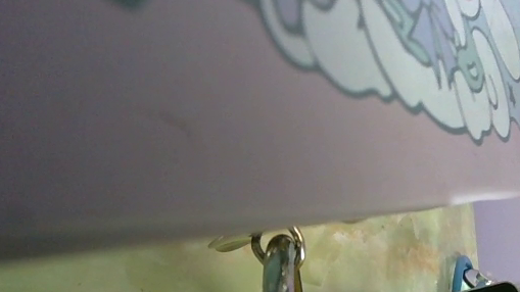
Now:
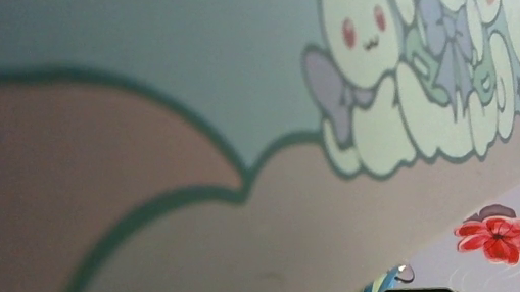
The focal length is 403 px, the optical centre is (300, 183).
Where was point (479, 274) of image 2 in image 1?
out of view
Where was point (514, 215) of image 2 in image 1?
out of view
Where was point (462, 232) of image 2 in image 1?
out of view
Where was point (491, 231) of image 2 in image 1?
out of view
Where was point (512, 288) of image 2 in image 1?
out of view
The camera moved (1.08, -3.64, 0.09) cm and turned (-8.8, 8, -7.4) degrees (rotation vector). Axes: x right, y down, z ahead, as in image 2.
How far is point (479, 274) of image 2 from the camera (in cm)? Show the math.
Same point in image 1: out of view, so can't triangulate
Depth: about 58.4 cm
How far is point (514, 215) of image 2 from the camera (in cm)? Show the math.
Same point in image 1: out of view, so can't triangulate
Depth: about 59.0 cm
